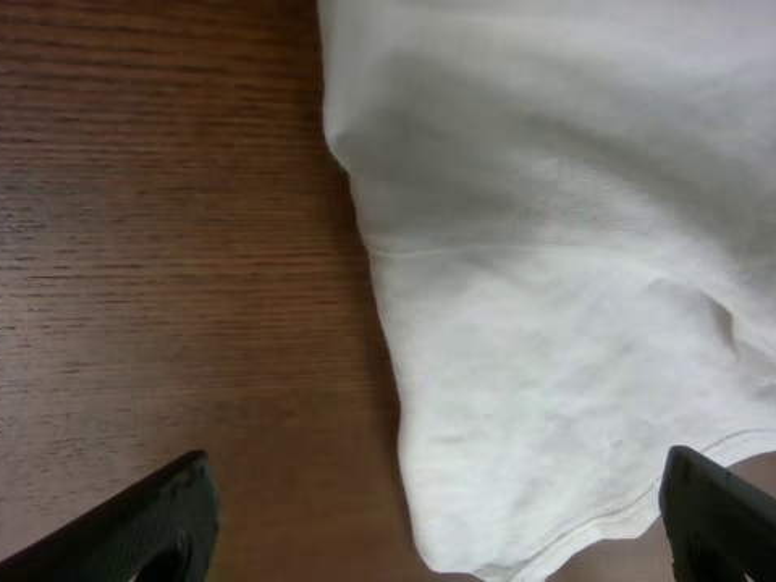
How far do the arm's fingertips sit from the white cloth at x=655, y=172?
8.7 centimetres
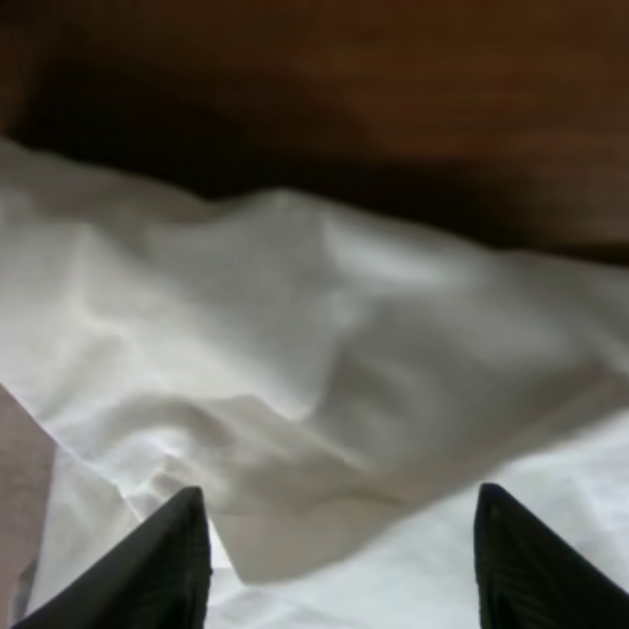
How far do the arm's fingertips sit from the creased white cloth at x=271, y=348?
4.5 centimetres
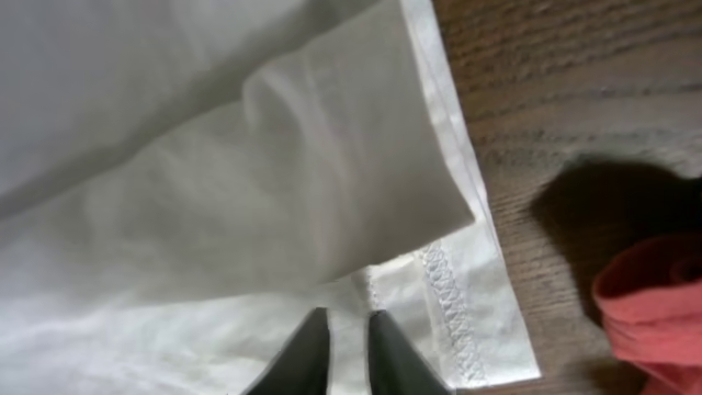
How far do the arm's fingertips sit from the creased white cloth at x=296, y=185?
4.1 centimetres
